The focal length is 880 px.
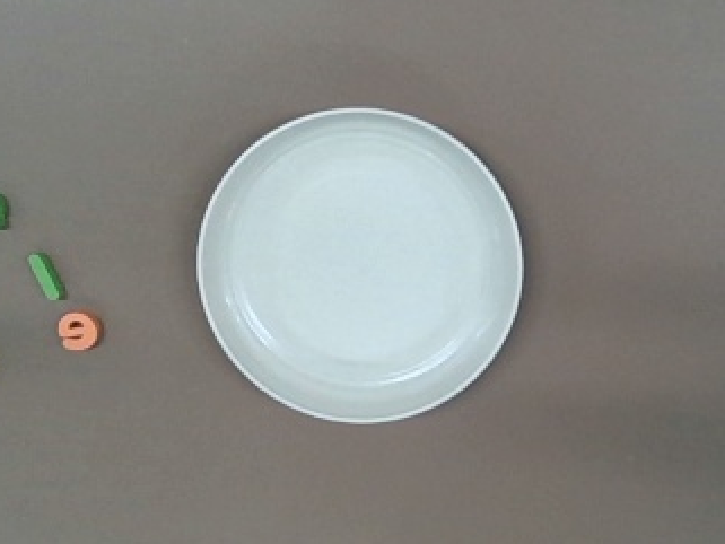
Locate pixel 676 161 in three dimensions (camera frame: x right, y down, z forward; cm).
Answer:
(19.4, -6.8, 53.0)

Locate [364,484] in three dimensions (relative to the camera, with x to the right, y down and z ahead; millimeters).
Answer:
(2, 145, 596)

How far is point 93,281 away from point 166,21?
0.564 ft

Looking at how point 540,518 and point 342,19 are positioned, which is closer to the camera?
point 342,19

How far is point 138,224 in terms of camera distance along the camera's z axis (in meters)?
0.56

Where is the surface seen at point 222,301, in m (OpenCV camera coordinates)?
(-0.088, 0.019, 0.562)

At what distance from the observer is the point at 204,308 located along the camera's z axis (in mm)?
576

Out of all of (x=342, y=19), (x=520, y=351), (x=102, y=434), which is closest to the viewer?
(x=342, y=19)

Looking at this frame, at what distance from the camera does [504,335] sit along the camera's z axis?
547 mm

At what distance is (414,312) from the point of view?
1.839 feet

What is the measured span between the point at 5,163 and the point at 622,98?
1.266 ft

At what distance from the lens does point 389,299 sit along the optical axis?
1.837 ft

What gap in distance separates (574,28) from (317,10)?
0.15 meters

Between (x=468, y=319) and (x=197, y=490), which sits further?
(x=197, y=490)

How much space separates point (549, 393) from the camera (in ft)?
1.87

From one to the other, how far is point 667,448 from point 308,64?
1.121 ft

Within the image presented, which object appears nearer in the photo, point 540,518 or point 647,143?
point 647,143

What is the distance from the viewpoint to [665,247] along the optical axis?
542mm

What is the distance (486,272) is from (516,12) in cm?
15.8

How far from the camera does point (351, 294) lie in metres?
0.56

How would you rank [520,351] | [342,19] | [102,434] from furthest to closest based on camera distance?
[102,434] → [520,351] → [342,19]

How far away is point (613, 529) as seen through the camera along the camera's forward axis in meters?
0.59
